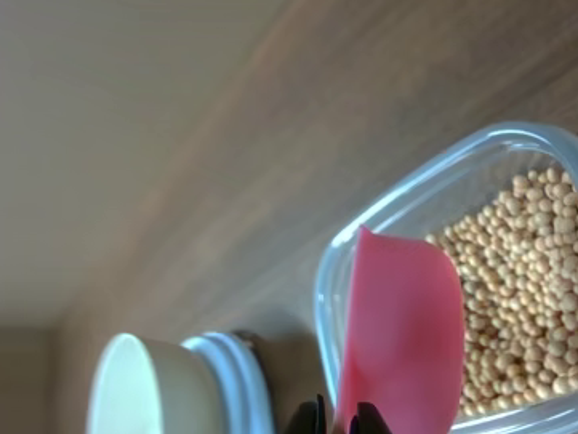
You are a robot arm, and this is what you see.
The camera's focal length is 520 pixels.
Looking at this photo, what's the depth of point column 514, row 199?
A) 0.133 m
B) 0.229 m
B
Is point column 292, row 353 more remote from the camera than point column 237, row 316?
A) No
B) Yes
A
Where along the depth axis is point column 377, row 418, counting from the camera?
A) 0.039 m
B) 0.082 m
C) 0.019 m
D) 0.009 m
B
